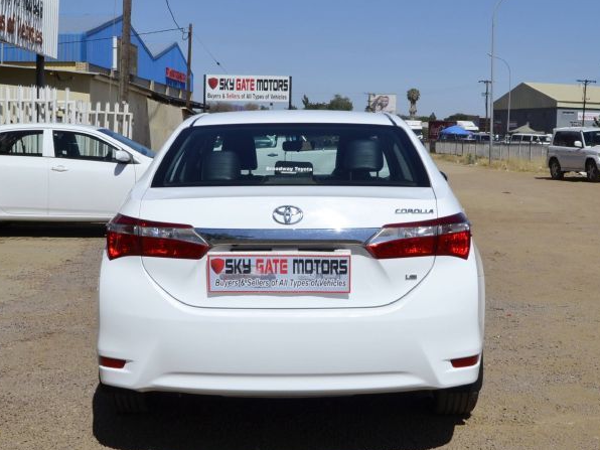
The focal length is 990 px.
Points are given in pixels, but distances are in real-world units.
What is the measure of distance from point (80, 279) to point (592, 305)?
486cm

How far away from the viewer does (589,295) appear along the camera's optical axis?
917 centimetres

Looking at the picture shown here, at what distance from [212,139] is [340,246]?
4.37 feet

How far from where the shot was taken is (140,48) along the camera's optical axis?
184 ft

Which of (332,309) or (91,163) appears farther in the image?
(91,163)

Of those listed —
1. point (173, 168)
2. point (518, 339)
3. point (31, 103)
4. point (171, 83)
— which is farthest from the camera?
point (171, 83)

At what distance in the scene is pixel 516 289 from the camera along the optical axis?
9.51 metres

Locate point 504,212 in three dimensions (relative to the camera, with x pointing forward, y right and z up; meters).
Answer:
(19.13, 3.94, 0.23)

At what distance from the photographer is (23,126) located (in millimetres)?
13512

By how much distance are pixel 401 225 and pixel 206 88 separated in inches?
2755

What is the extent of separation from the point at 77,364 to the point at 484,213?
536 inches

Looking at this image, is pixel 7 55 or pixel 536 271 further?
pixel 7 55

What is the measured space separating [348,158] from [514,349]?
7.76 ft

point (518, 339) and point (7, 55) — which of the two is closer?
point (518, 339)

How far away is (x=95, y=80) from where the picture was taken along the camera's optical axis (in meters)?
31.4

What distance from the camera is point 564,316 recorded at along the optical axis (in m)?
8.09

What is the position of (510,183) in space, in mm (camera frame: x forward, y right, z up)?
(30361, 6433, 1259)

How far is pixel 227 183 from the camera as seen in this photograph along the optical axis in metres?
4.71

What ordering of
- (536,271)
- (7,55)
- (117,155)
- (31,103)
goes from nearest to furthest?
(536,271), (117,155), (31,103), (7,55)

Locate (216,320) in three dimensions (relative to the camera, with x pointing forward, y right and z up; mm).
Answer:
(4221, -353, -407)

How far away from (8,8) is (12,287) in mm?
11115

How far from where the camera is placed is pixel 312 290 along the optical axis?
425cm

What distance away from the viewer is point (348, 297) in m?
4.27
